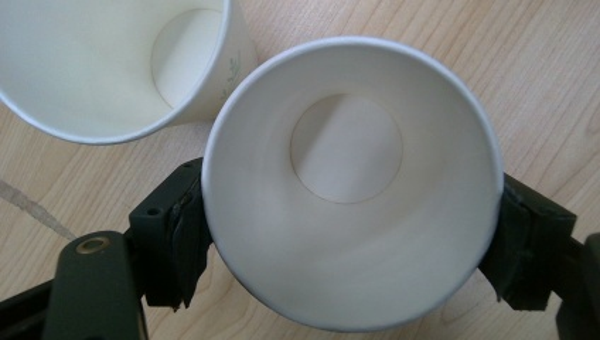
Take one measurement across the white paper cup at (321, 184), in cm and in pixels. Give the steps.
Real span ≈ 7.2 cm
Edges: (203, 184), (501, 184)
Span in the image = 501 − 203 = 298 px
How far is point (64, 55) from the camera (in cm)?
10.2
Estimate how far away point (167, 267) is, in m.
0.067
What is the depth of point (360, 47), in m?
0.068
